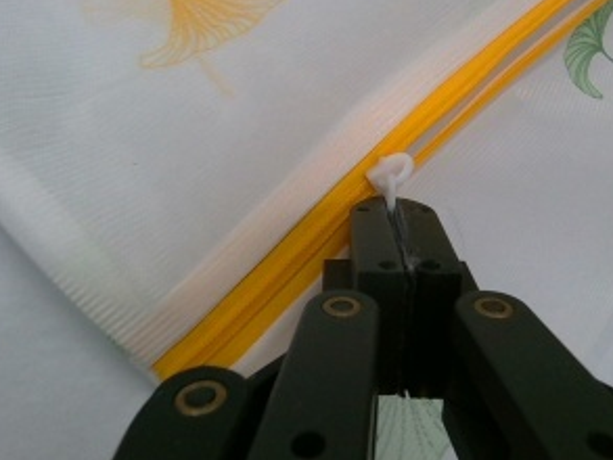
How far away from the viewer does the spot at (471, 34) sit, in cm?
Around 15.8 cm.
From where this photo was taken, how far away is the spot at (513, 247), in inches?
Around 6.2 in.
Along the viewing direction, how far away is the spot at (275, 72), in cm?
Around 13.1 cm.
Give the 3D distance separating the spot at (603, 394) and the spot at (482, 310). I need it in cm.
Around 2.2 cm.
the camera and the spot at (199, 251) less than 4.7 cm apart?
Nope.
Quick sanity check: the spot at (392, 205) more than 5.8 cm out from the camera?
Yep.
